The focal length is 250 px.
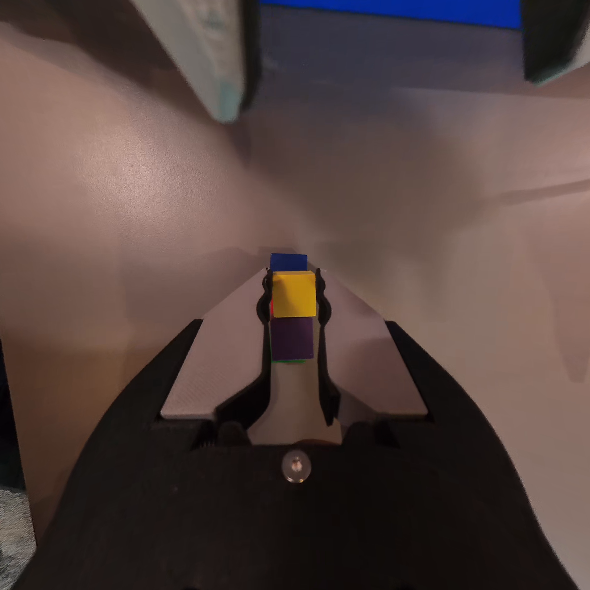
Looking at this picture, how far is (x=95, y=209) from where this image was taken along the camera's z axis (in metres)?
0.18

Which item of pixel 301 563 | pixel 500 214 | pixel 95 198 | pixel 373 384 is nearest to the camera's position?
pixel 301 563

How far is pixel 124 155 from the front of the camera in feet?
0.58

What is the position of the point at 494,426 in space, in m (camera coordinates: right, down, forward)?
(0.175, 0.116, 0.218)

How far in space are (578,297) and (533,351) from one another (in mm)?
61

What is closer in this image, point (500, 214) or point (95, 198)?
point (95, 198)

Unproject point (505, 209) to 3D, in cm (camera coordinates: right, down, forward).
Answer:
(17.3, -7.0, 20.5)

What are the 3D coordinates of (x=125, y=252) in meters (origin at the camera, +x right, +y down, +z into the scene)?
(-0.125, -0.031, 0.183)

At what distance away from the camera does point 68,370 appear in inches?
7.29

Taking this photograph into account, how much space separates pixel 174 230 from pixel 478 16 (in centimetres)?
27.4

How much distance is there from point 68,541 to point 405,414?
7.1 cm

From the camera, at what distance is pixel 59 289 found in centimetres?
18.1

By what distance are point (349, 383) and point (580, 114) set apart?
1.015 feet

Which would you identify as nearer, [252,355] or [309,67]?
[252,355]

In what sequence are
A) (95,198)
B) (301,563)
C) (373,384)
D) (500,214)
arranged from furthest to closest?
(500,214) > (95,198) > (373,384) > (301,563)

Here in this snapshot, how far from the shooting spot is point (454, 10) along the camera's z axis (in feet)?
0.59

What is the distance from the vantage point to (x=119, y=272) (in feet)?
0.60

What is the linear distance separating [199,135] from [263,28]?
8.9 cm

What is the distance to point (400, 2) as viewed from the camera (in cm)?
17.3

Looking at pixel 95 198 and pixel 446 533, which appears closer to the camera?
pixel 446 533

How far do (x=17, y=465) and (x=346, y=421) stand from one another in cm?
52.5

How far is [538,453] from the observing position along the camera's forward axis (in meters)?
0.22

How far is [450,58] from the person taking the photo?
0.19 meters
